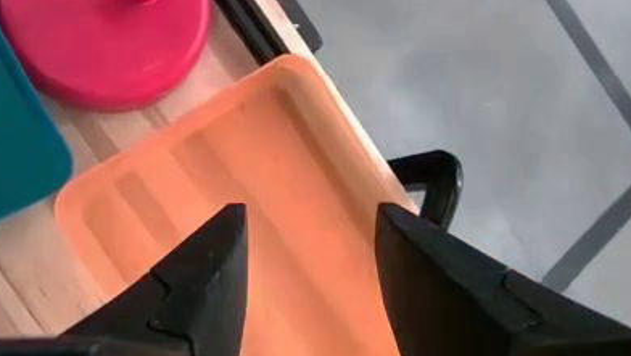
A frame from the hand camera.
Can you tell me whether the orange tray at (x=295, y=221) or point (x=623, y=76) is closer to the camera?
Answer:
The orange tray at (x=295, y=221)
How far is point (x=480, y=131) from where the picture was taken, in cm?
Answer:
About 149.5 cm
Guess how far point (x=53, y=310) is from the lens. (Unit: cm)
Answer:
About 33.5 cm
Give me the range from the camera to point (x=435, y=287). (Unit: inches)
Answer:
About 3.1 in
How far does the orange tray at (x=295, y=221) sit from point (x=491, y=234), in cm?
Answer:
About 118.5 cm
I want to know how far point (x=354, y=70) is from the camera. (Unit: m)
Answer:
About 1.382 m
